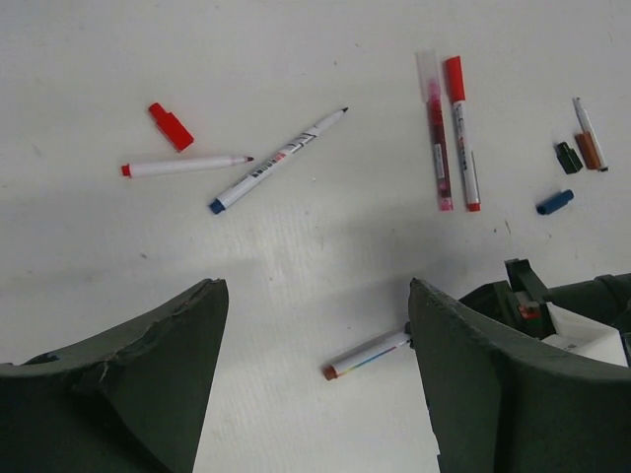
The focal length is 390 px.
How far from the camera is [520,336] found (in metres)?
0.089

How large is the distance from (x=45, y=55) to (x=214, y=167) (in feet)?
0.405

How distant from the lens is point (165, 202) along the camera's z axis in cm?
26.6

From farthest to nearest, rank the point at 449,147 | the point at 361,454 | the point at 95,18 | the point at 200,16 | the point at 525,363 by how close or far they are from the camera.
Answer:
the point at 449,147 > the point at 361,454 > the point at 200,16 > the point at 95,18 > the point at 525,363

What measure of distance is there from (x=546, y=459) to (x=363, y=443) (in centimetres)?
28.3

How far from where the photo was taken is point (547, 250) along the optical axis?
0.388 metres

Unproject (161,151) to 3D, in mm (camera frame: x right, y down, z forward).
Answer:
(-107, -61, 265)

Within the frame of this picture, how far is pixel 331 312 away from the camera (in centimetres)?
30.6

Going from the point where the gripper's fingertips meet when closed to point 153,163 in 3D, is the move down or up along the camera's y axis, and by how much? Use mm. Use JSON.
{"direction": "up", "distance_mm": 70}

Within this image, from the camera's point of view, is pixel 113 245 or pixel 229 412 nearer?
pixel 113 245

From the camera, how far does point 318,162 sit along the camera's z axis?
305mm

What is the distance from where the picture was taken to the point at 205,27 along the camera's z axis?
27.8 cm

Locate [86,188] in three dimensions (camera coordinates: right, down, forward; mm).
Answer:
(-149, -34, 249)

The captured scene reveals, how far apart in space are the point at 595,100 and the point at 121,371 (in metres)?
0.518

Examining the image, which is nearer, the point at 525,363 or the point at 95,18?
the point at 525,363

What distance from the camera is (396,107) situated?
0.331 meters

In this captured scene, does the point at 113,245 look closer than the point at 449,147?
Yes

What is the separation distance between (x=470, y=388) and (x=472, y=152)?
312 mm

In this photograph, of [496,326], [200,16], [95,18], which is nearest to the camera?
[496,326]

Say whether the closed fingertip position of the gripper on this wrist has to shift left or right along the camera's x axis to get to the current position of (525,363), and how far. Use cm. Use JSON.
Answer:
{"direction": "right", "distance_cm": 3.8}

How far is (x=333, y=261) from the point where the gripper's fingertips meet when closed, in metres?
0.159

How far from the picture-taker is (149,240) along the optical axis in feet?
0.858

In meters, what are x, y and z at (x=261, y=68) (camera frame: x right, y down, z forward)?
(-0.041, -0.130, 0.291)

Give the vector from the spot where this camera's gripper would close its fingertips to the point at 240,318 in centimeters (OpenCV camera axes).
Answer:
(-5.5, 3.9, 13.2)

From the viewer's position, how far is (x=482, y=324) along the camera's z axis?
0.096 metres

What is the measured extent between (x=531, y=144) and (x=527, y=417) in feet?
1.276

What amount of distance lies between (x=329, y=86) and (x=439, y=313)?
9.77 inches
